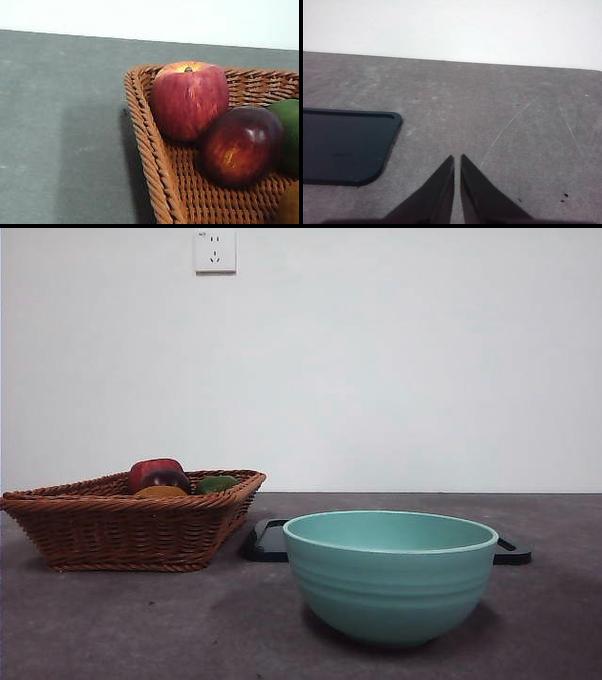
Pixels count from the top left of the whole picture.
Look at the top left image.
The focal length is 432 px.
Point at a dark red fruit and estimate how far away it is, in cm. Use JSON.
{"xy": [241, 146], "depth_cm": 32.1}
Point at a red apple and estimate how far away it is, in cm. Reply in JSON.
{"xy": [189, 100], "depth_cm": 36.5}
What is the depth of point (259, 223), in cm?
31.5
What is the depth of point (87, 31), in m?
0.703
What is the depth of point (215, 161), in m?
0.334
